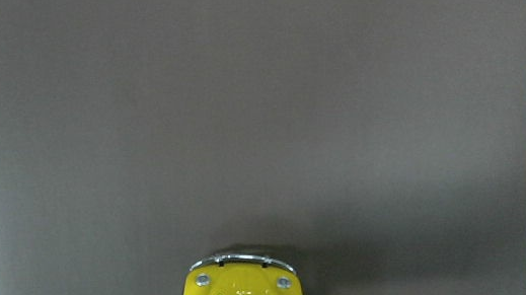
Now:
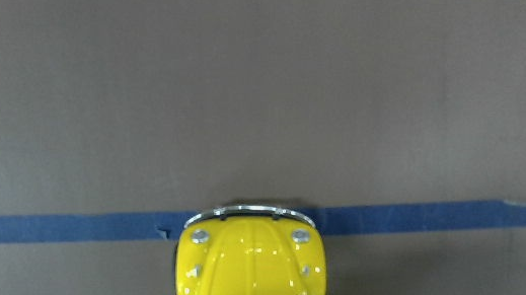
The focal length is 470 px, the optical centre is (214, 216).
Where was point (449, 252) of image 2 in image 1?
out of view
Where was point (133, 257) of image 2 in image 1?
out of view
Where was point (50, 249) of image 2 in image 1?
out of view
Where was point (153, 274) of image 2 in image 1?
out of view
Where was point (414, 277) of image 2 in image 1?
out of view
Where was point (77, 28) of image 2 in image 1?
out of view
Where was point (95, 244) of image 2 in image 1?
out of view
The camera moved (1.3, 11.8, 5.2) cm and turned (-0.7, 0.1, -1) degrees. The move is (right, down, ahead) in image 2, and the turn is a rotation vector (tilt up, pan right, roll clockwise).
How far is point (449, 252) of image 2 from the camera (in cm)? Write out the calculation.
Same point in image 1: out of view, so can't triangulate
Estimated depth ≈ 16.5 cm
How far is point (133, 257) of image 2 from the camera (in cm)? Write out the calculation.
Same point in image 1: out of view, so can't triangulate
Estimated depth ≈ 17.0 cm
